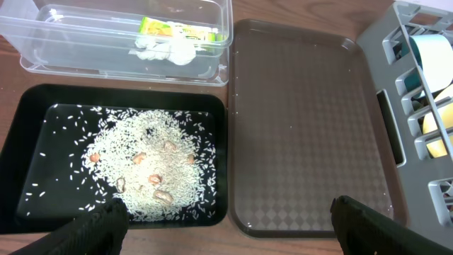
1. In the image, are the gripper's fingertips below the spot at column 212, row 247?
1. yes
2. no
2. no
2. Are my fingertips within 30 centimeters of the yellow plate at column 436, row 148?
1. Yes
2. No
2. No
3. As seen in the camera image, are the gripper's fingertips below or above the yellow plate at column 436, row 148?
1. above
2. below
2. below
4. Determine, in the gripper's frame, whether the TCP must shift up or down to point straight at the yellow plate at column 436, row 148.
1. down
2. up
1. down
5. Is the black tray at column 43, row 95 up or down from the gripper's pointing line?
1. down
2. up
1. down
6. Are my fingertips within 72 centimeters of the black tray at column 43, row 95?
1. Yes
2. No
1. Yes
